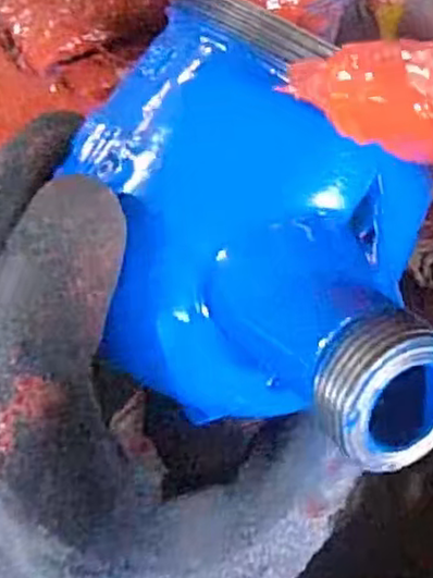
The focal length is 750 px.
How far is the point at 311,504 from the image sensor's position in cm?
19.2

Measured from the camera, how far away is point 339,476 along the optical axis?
19.5 cm

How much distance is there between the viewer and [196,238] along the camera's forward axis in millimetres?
145

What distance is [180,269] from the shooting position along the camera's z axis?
0.474ft

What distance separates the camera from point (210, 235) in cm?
14.6

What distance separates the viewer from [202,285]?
146mm

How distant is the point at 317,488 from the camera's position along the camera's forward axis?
191 mm

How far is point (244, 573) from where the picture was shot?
0.20m
